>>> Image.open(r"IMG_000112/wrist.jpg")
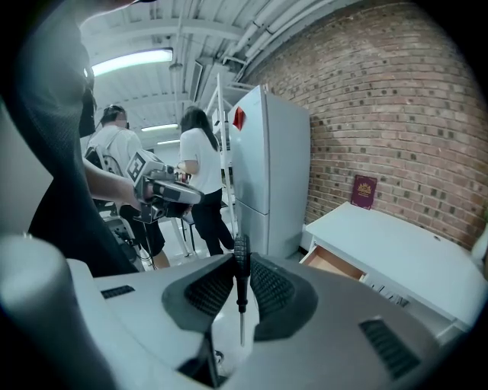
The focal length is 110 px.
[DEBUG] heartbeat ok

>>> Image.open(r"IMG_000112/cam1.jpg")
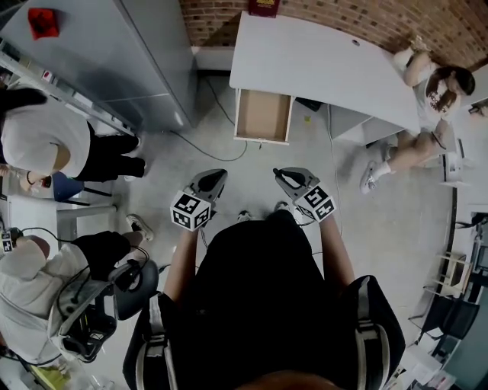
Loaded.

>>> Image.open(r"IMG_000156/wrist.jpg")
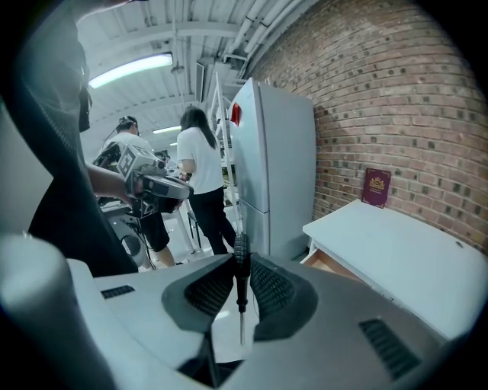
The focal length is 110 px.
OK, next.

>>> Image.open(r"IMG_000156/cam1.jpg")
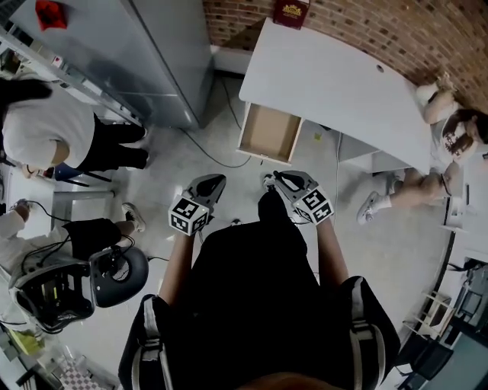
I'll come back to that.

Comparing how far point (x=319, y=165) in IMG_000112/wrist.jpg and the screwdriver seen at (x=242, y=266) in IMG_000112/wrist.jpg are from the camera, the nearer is the screwdriver seen at (x=242, y=266) in IMG_000112/wrist.jpg.
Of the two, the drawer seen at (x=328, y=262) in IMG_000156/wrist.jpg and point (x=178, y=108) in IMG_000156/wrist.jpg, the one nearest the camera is the drawer seen at (x=328, y=262) in IMG_000156/wrist.jpg.
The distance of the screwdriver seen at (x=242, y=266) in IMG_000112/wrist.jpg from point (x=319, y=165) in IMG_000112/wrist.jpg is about 111 centimetres.
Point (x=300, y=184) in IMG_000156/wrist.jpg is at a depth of 82 centimetres.
